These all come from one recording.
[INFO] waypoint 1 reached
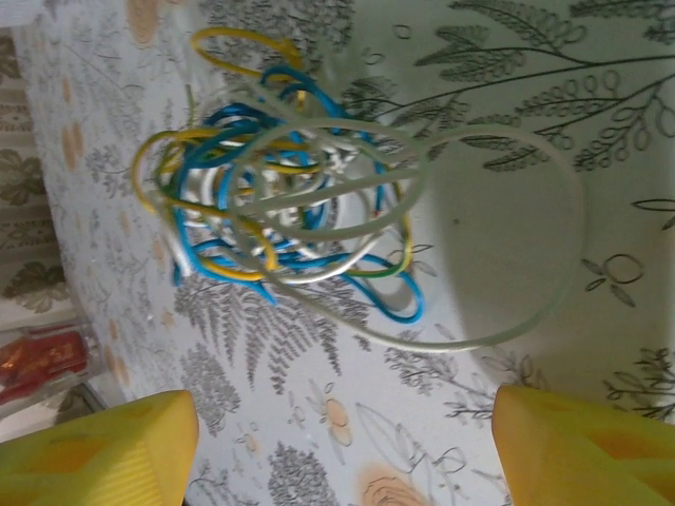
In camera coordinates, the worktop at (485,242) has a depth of 4 inches.
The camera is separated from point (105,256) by 13 inches.
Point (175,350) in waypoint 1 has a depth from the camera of 10 inches.
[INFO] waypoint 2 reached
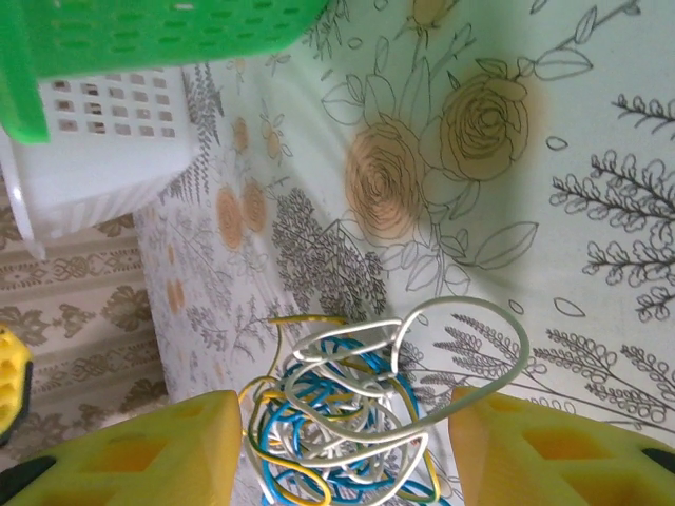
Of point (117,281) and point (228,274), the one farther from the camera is point (117,281).
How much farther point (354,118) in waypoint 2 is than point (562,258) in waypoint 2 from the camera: 2 inches.
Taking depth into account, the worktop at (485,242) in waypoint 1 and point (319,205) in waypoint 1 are 2 inches apart.
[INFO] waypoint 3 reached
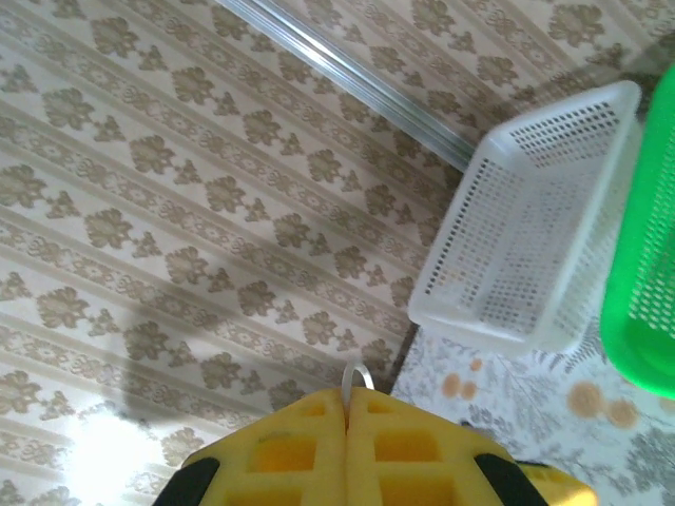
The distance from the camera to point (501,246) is 26 inches.
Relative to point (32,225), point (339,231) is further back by 7 inches.
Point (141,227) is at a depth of 27 inches.
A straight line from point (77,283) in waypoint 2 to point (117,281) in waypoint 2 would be 2 inches long.
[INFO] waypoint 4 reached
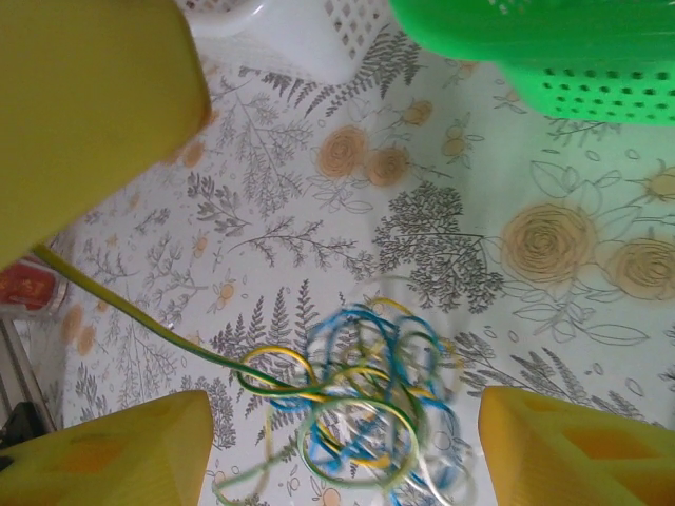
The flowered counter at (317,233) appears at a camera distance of 11 inches.
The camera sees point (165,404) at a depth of 3 inches.
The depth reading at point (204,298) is 12 inches.
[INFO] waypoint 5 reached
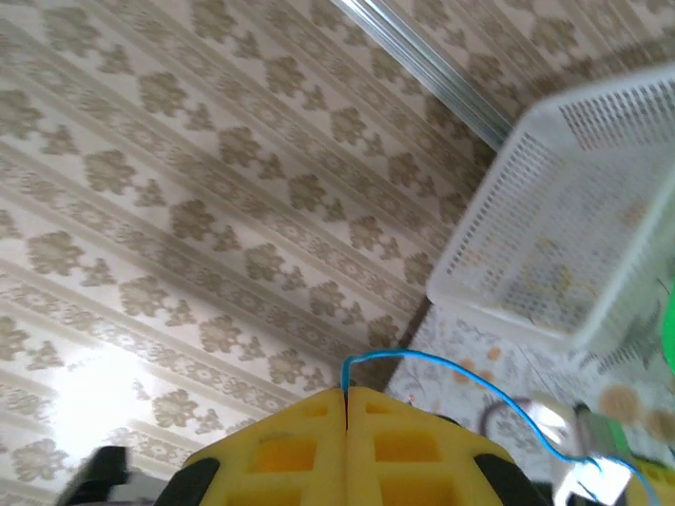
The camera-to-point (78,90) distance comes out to 23 inches.
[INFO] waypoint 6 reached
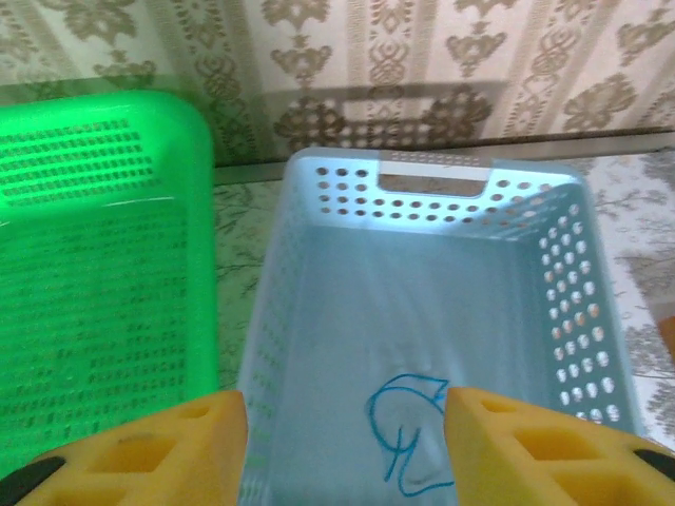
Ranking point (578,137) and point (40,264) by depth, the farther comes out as point (578,137).
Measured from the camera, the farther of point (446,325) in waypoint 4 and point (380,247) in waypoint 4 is point (380,247) in waypoint 4.
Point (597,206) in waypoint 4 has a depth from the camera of 7 inches.
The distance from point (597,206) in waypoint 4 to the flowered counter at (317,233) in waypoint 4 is 6 inches.
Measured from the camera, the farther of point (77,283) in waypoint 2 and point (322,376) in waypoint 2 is point (77,283) in waypoint 2.
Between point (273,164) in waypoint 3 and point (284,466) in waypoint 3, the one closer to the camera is point (284,466) in waypoint 3.
